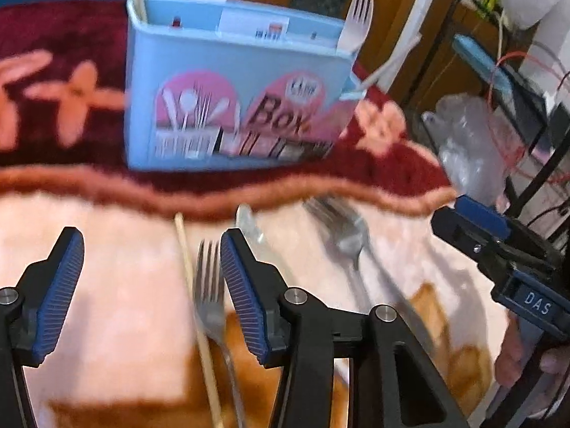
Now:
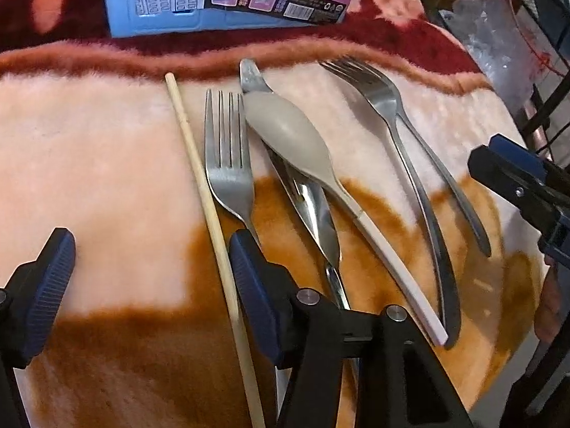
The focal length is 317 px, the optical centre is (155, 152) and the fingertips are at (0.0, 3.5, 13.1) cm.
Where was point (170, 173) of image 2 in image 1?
[175, 303]
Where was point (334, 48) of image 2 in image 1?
[316, 186]
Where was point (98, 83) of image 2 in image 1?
[120, 216]
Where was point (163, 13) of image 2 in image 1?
[177, 155]
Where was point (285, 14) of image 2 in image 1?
[278, 158]
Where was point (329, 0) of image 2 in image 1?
[318, 142]
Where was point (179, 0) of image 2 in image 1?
[192, 147]
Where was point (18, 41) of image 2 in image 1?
[42, 151]
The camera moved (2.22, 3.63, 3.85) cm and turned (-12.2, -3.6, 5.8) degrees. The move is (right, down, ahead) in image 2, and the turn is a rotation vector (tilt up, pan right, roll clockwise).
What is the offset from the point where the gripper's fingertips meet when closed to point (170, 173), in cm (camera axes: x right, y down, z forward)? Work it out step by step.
Match in image 1: (175, 303)
Lens distortion: too large to triangulate
Depth ≈ 13.7 cm
Right of the camera = (x - centre x) × depth / focal length = (170 - 155) × 13.7 / 317 = 0.6 cm
Down from the camera = (y - centre y) × depth / focal length = (173 - 152) × 13.7 / 317 = 0.9 cm
Offset = (right, down, depth) - fingertips = (0.6, 0.9, 13.7) - (0.0, 3.5, 13.1) = (0.6, -2.6, 0.6) cm
Is that point where the fingertips would close? no
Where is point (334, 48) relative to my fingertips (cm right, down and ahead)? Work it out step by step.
Match in image 1: (316, 186)
Lens distortion: too large to triangulate
Depth ≈ 18.4 cm
Right of the camera ≈ 12.3 cm
Down from the camera ≈ -7.1 cm
Offset = (right, down, depth) - fingertips = (12.3, -7.1, 18.4) - (0.0, 3.5, 13.1) = (12.3, -10.6, 5.3) cm
Is that point where the fingertips would close? no
